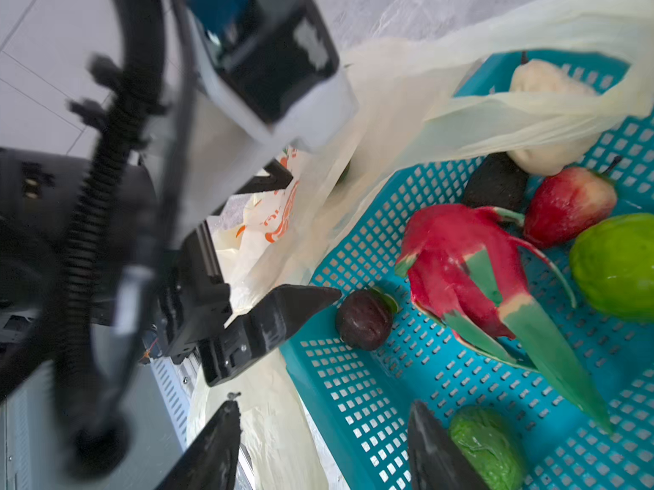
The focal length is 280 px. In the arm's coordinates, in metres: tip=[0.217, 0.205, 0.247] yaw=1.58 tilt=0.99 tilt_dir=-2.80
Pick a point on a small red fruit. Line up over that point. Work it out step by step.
Small red fruit: pixel (574, 198)
Spot straight below the gripper: (432, 400)
Offset right in the image ~ 0.144 m
Offset up in the image ~ 0.145 m
Image right, in the arm's axes = (cos(yaw), sin(yaw)) = (cos(1.58), sin(1.58)) = (-0.009, 1.000)
Image up, in the arm's axes = (-sin(yaw), cos(yaw)) = (-1.000, -0.009)
Move = offset right * image right + offset up * image up = 0.144 * (-0.009, 1.000) + 0.145 * (-1.000, -0.009) = (-0.146, 0.143) m
Target = tip + move = (0.217, 0.205) + (-0.146, 0.143) = (0.071, 0.348) m
Length of the move = sqrt((-0.146)**2 + 0.143**2) = 0.204 m
Already lined up (within 0.02 m)? 0.204 >= 0.02, so no
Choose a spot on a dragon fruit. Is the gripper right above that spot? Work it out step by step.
Dragon fruit: pixel (459, 260)
Spot straight below the gripper: (432, 400)
Offset right in the image ~ 0.048 m
Offset up in the image ~ 0.093 m
Image right, in the arm's axes = (cos(yaw), sin(yaw)) = (cos(1.58), sin(1.58)) = (-0.009, 1.000)
Image up, in the arm's axes = (-sin(yaw), cos(yaw)) = (-1.000, -0.009)
Move = offset right * image right + offset up * image up = 0.048 * (-0.009, 1.000) + 0.093 * (-1.000, -0.009) = (-0.093, 0.047) m
Target = tip + move = (0.217, 0.205) + (-0.093, 0.047) = (0.124, 0.252) m
Length of the move = sqrt((-0.093)**2 + 0.047**2) = 0.104 m
Lined up (within 0.02 m)? 0.104 >= 0.02, so no
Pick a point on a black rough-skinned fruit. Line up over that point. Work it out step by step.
Black rough-skinned fruit: pixel (363, 322)
Spot straight below the gripper: (432, 400)
Offset right in the image ~ -0.050 m
Offset up in the image ~ 0.066 m
Image right, in the arm's axes = (cos(yaw), sin(yaw)) = (cos(1.58), sin(1.58)) = (-0.009, 1.000)
Image up, in the arm's axes = (-sin(yaw), cos(yaw)) = (-1.000, -0.009)
Move = offset right * image right + offset up * image up = -0.050 * (-0.009, 1.000) + 0.066 * (-1.000, -0.009) = (-0.066, -0.051) m
Target = tip + move = (0.217, 0.205) + (-0.066, -0.051) = (0.151, 0.154) m
Length of the move = sqrt((-0.066)**2 + (-0.051)**2) = 0.083 m
Already lined up (within 0.02 m)? 0.083 >= 0.02, so no
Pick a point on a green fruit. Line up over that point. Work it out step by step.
Green fruit: pixel (645, 267)
Spot straight below the gripper: (432, 400)
Offset right in the image ~ 0.156 m
Offset up in the image ~ 0.076 m
Image right, in the arm's axes = (cos(yaw), sin(yaw)) = (cos(1.58), sin(1.58)) = (-0.009, 1.000)
Image up, in the arm's axes = (-sin(yaw), cos(yaw)) = (-1.000, -0.009)
Move = offset right * image right + offset up * image up = 0.156 * (-0.009, 1.000) + 0.076 * (-1.000, -0.009) = (-0.077, 0.155) m
Target = tip + move = (0.217, 0.205) + (-0.077, 0.155) = (0.140, 0.360) m
Length of the move = sqrt((-0.077)**2 + 0.155**2) = 0.173 m
Already lined up (within 0.02 m)? 0.173 >= 0.02, so no
